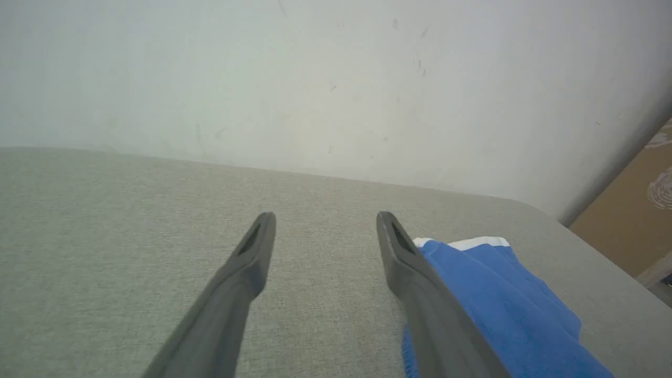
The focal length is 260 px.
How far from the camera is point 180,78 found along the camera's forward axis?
436mm

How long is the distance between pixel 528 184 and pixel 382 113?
0.604 meters

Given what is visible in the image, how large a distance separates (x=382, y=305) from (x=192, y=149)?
0.474 meters

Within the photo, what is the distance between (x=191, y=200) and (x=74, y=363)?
0.177 m

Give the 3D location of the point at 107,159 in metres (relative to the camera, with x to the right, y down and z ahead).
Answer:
(-0.303, -0.053, 0.332)

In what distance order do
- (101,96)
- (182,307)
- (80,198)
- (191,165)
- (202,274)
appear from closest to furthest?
(182,307) < (202,274) < (80,198) < (191,165) < (101,96)

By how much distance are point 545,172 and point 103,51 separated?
112.7cm

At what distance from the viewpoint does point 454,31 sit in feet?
1.615

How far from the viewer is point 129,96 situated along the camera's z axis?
0.434 meters

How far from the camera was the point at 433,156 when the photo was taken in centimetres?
66.1

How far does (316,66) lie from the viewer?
47.5 cm

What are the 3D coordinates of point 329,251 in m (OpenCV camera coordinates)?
(-0.006, 0.055, 0.274)

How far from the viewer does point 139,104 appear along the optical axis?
17.51 inches

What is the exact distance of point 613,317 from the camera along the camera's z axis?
0.317 meters

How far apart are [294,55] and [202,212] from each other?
33.0cm

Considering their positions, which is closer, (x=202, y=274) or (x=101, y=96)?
(x=202, y=274)

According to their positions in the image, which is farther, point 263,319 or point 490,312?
point 490,312

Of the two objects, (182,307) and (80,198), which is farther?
(80,198)

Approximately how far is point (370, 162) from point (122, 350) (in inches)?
21.75

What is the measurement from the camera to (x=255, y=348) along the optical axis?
0.179 meters

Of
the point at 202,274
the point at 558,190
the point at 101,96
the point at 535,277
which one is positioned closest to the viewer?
the point at 202,274

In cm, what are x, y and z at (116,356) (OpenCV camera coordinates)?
(-13.7, 9.9, 15.4)

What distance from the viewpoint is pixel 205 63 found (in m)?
0.431
